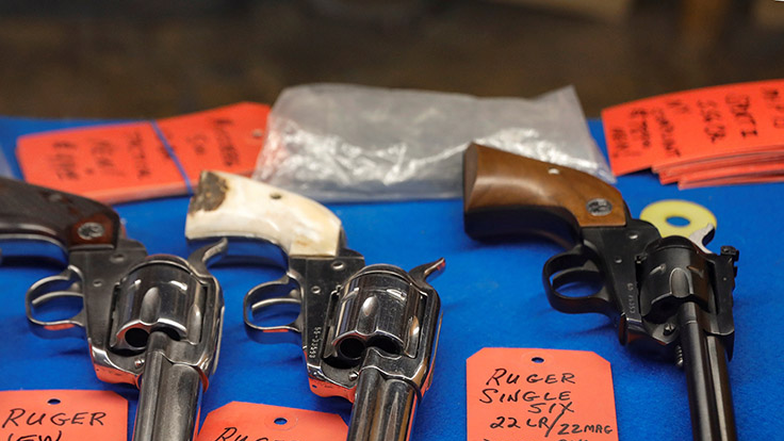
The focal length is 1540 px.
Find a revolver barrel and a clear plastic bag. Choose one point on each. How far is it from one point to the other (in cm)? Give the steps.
Revolver barrel: at (718, 436), depth ≈ 63.9 cm
Clear plastic bag: at (409, 139), depth ≈ 85.6 cm
Gap across the image ≈ 18.2 cm
Depth gap = 85.6 − 63.9 = 21.7 cm
Total distance = √(gap across the image² + depth gap²) = √(18.2² + 21.7²) = 28.3 cm
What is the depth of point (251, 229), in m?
0.765
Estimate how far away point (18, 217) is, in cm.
77.8
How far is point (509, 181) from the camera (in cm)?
76.8
